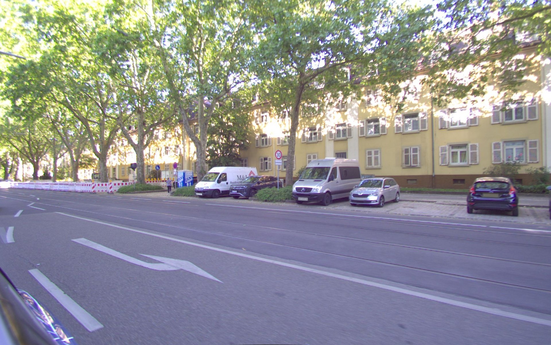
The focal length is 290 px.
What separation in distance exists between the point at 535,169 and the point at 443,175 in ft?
18.3

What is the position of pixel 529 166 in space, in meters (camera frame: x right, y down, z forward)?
(18.23, -0.36, 20.24)

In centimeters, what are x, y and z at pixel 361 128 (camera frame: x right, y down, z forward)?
(877, -410, 2791)

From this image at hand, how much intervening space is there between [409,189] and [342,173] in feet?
36.5

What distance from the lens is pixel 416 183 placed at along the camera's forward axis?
2490 cm

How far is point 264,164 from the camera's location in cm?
3596

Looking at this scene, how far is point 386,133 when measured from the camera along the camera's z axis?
26406 mm

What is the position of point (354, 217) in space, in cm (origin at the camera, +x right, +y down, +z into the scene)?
(311, 168, 1073)

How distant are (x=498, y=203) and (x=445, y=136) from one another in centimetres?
1432

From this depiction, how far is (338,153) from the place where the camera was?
29301 mm

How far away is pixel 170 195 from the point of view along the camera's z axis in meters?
28.8

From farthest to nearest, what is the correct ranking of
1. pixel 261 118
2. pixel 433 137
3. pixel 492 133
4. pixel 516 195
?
pixel 261 118 > pixel 433 137 > pixel 492 133 > pixel 516 195

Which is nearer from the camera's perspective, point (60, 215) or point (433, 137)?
point (60, 215)

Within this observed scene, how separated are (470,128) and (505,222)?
1505 cm

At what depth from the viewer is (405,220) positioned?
9.91 m

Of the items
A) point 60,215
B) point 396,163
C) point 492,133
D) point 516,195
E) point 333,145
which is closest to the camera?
point 516,195

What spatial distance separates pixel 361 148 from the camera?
28.0m

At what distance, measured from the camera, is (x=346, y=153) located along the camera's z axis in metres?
28.8

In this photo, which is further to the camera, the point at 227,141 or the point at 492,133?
the point at 227,141

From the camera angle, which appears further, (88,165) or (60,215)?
(88,165)

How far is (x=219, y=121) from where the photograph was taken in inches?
1432

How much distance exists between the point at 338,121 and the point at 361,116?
2.31 m

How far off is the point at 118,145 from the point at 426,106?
58269 mm
